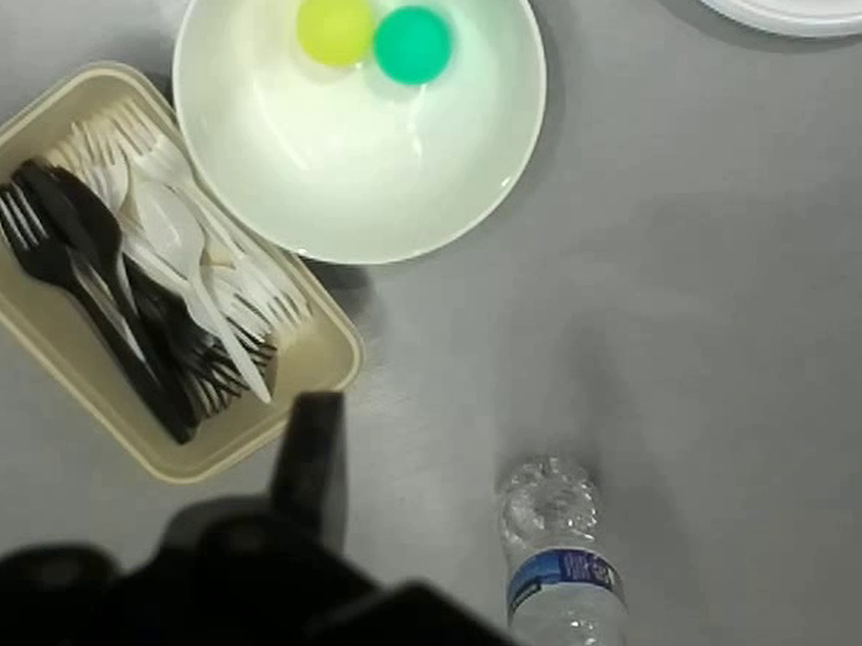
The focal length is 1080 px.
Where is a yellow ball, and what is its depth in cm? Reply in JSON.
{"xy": [336, 13], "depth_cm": 53.0}
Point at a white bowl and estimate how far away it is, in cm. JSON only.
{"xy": [355, 164], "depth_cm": 57.9}
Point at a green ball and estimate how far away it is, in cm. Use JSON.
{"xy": [414, 32], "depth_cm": 53.0}
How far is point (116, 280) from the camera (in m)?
0.606
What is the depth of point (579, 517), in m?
0.642
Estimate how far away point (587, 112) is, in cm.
59.2
